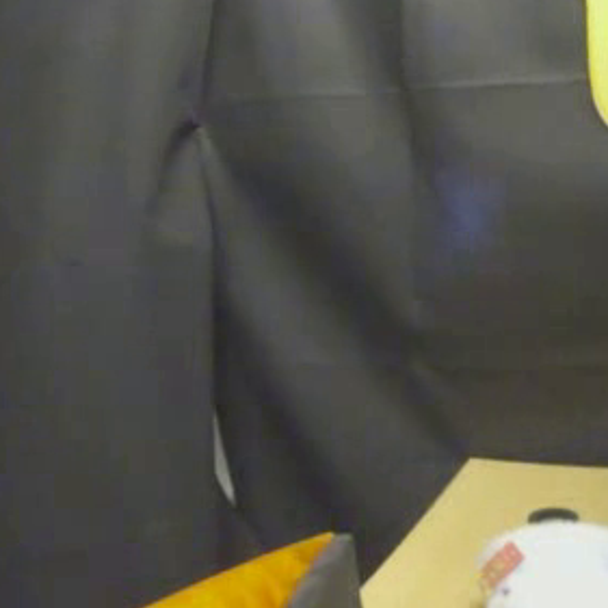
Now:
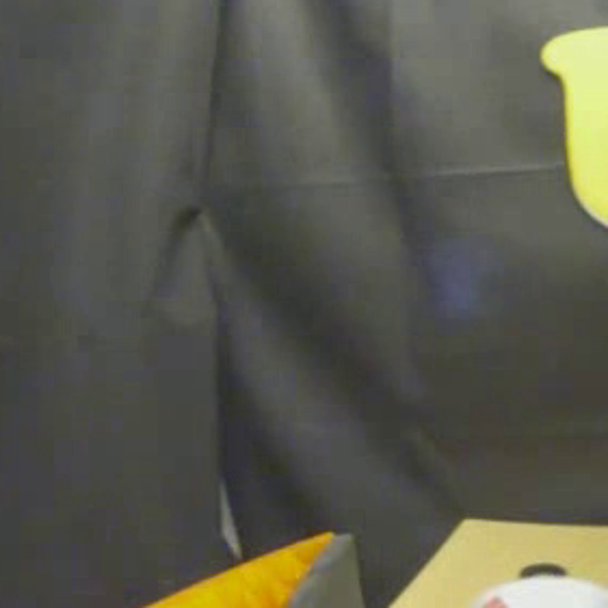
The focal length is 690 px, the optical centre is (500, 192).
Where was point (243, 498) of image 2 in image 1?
[236, 435]
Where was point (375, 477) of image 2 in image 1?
[377, 411]
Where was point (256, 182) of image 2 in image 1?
[260, 97]
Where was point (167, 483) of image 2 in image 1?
[156, 418]
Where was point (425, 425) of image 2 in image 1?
[429, 347]
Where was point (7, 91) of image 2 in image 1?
[5, 5]
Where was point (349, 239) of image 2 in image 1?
[355, 154]
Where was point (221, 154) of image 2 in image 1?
[225, 69]
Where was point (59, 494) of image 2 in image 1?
[52, 421]
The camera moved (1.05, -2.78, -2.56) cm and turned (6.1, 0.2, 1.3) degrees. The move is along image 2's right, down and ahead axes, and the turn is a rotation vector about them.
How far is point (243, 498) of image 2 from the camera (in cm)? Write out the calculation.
In image 1: (236, 435)
Lens distortion: too large to triangulate
Depth by eye: about 85.2 cm
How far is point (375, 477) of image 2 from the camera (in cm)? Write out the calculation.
In image 1: (377, 411)
Lens distortion: too large to triangulate
Depth by eye: about 83.9 cm
